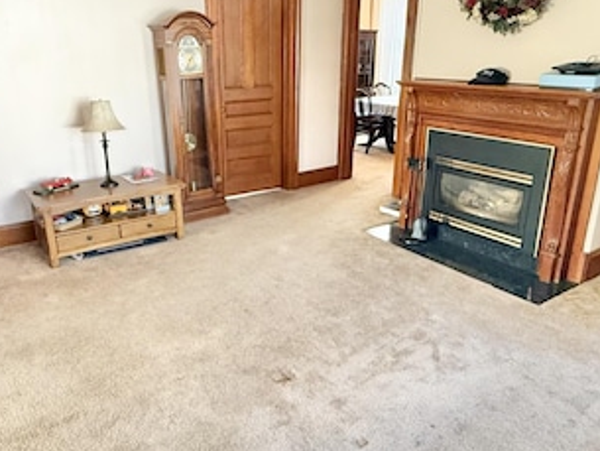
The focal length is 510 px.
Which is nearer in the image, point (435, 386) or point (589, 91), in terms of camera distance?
point (435, 386)

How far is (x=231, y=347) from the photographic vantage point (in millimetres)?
2496

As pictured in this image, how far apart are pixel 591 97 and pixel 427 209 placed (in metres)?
1.33

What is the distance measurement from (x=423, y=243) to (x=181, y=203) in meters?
1.80

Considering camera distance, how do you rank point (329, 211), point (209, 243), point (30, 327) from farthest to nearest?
point (329, 211), point (209, 243), point (30, 327)

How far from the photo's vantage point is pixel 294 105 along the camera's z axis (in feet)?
15.8

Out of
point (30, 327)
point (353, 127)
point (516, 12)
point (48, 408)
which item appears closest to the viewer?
point (48, 408)

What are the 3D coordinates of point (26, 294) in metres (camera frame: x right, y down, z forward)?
(-1.64, 0.40, 2.94)

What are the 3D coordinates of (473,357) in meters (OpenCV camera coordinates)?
(0.79, 0.60, 2.49)

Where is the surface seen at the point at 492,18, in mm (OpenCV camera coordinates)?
(1179, -1296, 3266)

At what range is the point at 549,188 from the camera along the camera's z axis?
3.14 m

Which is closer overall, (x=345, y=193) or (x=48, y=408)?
(x=48, y=408)

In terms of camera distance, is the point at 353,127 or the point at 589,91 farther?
the point at 353,127

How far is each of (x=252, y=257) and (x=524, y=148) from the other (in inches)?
72.1

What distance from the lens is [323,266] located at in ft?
11.1

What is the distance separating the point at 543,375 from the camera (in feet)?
7.82

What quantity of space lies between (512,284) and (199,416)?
206 cm

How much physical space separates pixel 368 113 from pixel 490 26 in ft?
11.8

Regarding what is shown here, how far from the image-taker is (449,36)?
3595mm

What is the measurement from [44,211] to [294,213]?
2019 millimetres

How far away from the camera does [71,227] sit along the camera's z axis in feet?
10.9

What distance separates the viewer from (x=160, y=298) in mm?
2944

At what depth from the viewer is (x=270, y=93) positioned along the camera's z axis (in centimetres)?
469
